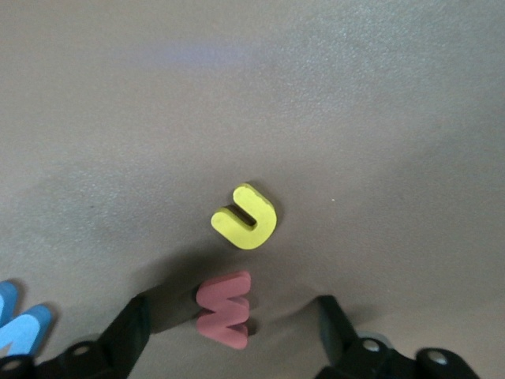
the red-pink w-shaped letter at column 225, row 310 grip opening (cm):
2.4
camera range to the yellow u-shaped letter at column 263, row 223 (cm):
13.0
